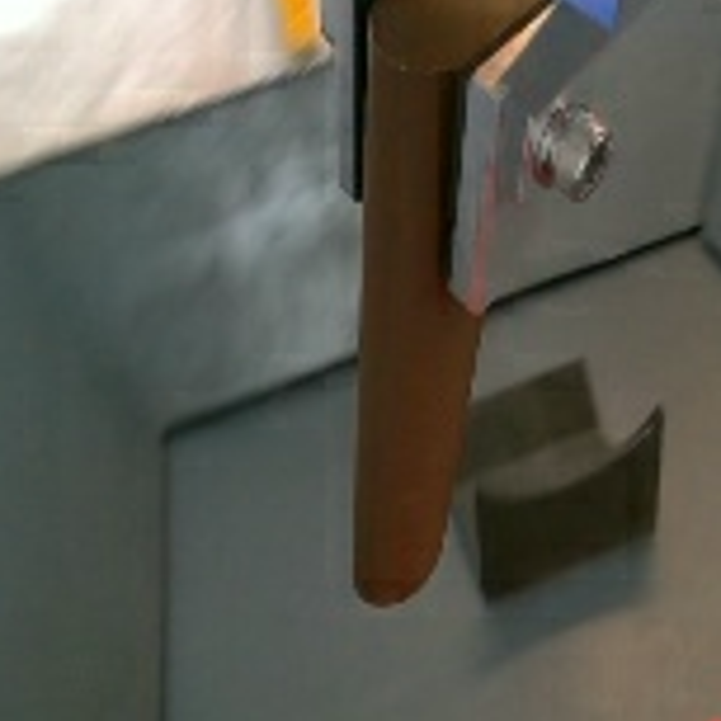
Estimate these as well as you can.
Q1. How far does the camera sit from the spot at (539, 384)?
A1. 20.9 inches

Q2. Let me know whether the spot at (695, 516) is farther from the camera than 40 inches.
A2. No

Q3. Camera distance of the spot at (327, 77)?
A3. 26.6 inches

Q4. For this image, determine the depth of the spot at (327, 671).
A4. 18.0 inches

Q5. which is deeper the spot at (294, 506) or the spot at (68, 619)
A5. The spot at (294, 506)

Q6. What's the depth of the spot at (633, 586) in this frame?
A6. 17.7 inches

